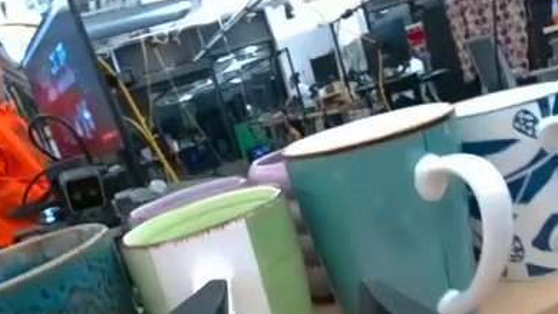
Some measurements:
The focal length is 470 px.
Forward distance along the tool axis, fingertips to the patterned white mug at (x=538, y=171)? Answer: 16 cm
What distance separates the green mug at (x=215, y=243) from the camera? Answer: 21 cm
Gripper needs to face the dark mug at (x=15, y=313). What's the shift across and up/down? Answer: 10 cm left; 4 cm down
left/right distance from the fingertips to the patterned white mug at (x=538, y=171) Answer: 15 cm right
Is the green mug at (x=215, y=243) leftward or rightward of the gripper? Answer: Left
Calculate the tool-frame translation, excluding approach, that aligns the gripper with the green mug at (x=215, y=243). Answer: 3 cm left; 3 cm down
